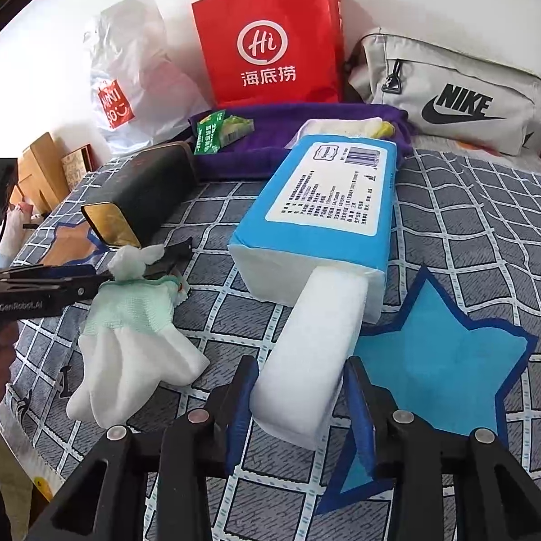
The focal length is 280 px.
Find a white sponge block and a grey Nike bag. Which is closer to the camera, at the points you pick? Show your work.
White sponge block: at (294, 394), depth ≈ 10.3 cm
Grey Nike bag: at (454, 95), depth ≈ 29.1 cm
Comparison: 10.3 < 29.1
Answer: white sponge block
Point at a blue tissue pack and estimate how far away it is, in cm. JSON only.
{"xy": [324, 206], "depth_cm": 15.7}
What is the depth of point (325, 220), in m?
0.15
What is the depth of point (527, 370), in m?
0.13
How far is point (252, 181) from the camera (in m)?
0.29
